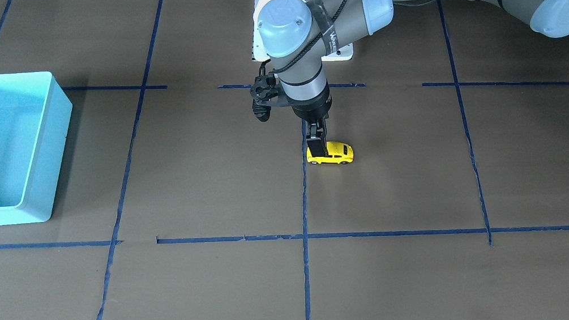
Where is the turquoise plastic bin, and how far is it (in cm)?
(19, 123), 91.1 cm
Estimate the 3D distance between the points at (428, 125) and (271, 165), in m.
0.397
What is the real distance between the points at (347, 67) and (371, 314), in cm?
62.0
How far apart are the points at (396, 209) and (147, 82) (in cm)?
68.6
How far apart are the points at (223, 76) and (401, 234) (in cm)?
59.5
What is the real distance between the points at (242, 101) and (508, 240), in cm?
69.8
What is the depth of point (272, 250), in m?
0.817
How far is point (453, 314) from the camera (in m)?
0.781
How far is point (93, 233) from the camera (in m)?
0.815
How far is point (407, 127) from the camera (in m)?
0.960
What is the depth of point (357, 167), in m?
0.910
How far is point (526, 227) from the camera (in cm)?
86.3
